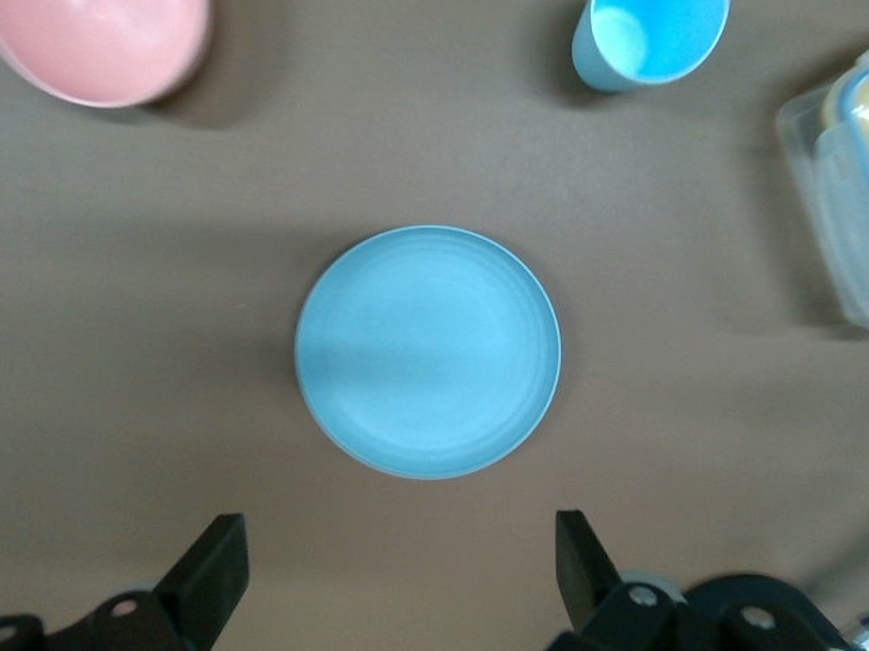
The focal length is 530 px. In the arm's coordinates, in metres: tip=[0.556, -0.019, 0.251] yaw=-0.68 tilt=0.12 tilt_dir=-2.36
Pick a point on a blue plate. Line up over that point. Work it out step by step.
Blue plate: pixel (429, 342)
Where the gripper would land: (424, 329)
Error right in the picture ~ 0.004 m
Error up in the picture ~ -0.011 m
Picture right, in the arm's axes = (cos(yaw), sin(yaw)) = (cos(-0.68), sin(-0.68)) = (0.778, -0.629)
Picture up, in the arm's axes = (-sin(yaw), cos(yaw)) = (0.629, 0.778)
Move = error right * picture right + error up * picture up = 0.004 * (0.778, -0.629) + (-0.011) * (0.629, 0.778) = (-0.004, -0.011) m
Target = tip + move = (0.556, -0.019) + (-0.004, -0.011) = (0.552, -0.030) m
Distance to move = sqrt((-0.004)**2 + (-0.011)**2) = 0.012 m
Lined up to begin with (within 0.02 m)? 0.012 < 0.02, so yes
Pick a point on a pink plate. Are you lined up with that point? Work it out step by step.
Pink plate: pixel (95, 53)
Where the gripper would land: (424, 329)
Error right in the picture ~ -0.215 m
Error up in the picture ~ 0.198 m
Picture right, in the arm's axes = (cos(yaw), sin(yaw)) = (cos(-0.68), sin(-0.68)) = (0.778, -0.629)
Picture up, in the arm's axes = (-sin(yaw), cos(yaw)) = (0.629, 0.778)
Move = error right * picture right + error up * picture up = -0.215 * (0.778, -0.629) + 0.198 * (0.629, 0.778) = (-0.043, 0.289) m
Target = tip + move = (0.556, -0.019) + (-0.043, 0.289) = (0.513, 0.270) m
Distance to move = sqrt((-0.043)**2 + 0.289**2) = 0.292 m
Lined up (within 0.02 m)? 0.292 >= 0.02, so no
